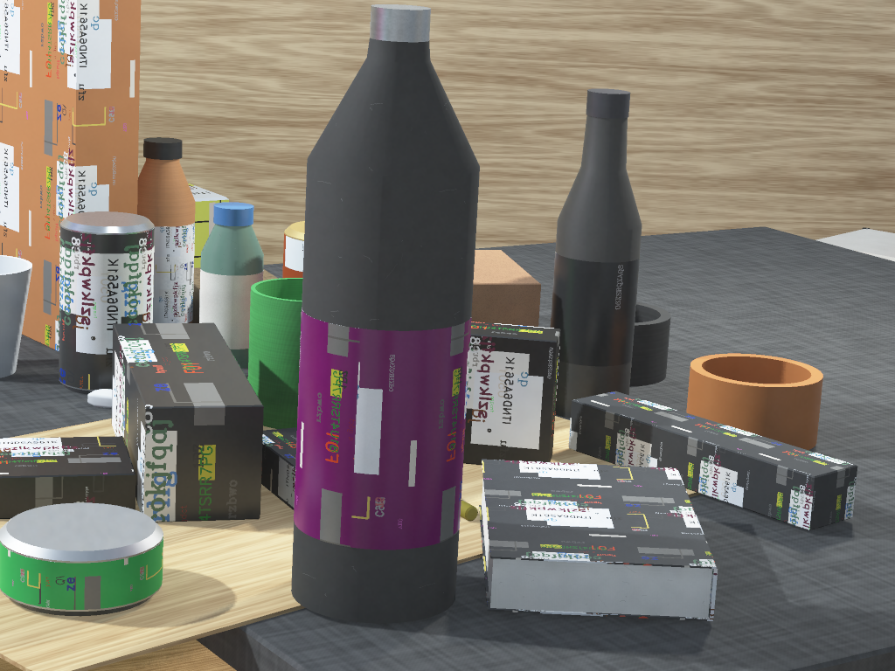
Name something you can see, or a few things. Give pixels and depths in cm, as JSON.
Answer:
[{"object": "can", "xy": [100, 291], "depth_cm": 143.7}, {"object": "bottle", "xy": [231, 275], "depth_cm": 153.4}]

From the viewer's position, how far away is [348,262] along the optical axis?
1.018m

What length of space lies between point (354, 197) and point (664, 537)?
0.266 m

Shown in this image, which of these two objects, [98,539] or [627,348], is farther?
[627,348]

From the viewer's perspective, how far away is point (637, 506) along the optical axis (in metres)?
1.172

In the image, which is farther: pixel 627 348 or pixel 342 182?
pixel 627 348

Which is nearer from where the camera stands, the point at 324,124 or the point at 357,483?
the point at 357,483

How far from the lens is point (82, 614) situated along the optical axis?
1.045 metres

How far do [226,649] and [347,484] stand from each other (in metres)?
0.111

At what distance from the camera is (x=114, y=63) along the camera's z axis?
152.0cm

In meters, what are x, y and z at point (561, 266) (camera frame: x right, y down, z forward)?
(0.081, -0.048, 1.451)

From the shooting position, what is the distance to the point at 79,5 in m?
1.492

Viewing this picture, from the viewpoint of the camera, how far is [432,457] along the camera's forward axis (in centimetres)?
104.7

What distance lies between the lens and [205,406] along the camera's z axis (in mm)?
1183

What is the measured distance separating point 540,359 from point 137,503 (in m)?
0.274

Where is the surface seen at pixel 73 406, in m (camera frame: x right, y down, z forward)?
(-0.259, 0.049, 1.428)

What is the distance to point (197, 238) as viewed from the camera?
3395 millimetres

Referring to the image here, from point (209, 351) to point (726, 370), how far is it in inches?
15.26
